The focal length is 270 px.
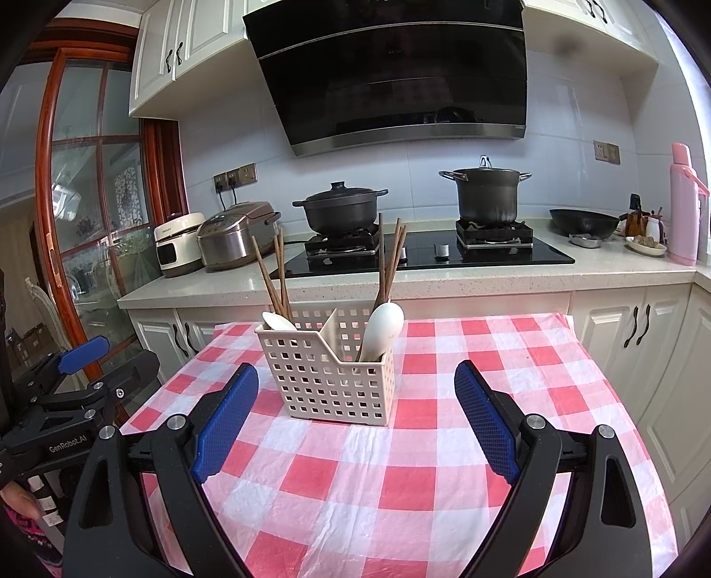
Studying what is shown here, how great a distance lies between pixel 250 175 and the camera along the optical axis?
112.8cm

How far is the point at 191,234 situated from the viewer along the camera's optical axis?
96.5 centimetres

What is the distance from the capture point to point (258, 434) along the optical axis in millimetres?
329

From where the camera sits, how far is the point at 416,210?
1.059 m

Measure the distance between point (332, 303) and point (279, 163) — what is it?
990 mm

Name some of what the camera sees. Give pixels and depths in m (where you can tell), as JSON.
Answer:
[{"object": "red-and-white checked table", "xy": [400, 480], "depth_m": 0.243}, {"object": "white spoon", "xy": [385, 327], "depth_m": 0.282}, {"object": "glass door", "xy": [89, 209]}, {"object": "beige perforated utensil basket", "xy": [329, 378], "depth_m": 0.308}, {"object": "pan", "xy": [585, 220], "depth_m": 0.692}]

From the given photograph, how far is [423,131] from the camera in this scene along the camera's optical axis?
33.44 inches

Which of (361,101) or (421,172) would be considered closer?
(361,101)

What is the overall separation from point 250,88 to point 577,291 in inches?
57.89

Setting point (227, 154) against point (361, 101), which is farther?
point (227, 154)

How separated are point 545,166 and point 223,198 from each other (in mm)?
1492

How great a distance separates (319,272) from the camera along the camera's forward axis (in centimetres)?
66.5

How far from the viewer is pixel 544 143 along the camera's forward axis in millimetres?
817

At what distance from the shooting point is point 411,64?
0.645 m

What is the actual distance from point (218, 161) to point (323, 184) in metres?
0.587

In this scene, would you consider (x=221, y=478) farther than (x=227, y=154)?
No

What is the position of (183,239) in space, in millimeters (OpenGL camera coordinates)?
(-705, 221, -939)

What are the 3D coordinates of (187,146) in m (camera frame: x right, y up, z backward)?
(-0.923, 0.803, -1.125)
